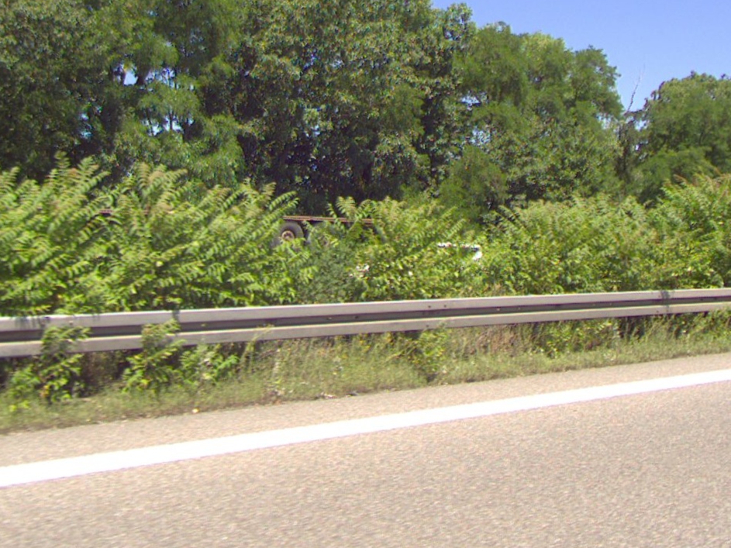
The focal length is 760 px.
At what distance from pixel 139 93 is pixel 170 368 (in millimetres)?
28919

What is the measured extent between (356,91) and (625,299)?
30.0 m

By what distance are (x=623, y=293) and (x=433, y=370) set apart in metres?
3.61

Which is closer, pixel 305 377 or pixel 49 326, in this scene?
pixel 49 326

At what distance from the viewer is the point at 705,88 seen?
241 feet

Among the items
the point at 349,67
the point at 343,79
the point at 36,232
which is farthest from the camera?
the point at 343,79

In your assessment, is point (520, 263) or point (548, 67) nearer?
point (520, 263)

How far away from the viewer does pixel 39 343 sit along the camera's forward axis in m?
5.59

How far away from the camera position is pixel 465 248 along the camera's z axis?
34.1ft

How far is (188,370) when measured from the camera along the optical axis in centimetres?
638

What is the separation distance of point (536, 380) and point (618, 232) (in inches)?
166

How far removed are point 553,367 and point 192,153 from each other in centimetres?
2822

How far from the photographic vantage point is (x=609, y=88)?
5859cm

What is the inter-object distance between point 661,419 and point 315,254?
416cm

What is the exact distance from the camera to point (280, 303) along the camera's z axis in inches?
276

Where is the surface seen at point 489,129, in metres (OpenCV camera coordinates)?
(7.82, -9.00, 50.45)

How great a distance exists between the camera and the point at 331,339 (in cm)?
773

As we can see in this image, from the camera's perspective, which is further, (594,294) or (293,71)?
(293,71)

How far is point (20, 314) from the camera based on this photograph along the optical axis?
5.51 meters

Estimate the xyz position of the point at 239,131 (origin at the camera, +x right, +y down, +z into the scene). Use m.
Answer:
(-7.05, -7.63, 41.79)

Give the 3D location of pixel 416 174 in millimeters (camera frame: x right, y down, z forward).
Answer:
(2799, -5457, 43937)

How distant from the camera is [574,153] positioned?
47172mm

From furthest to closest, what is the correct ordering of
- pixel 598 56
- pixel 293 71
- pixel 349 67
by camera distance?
pixel 598 56, pixel 349 67, pixel 293 71
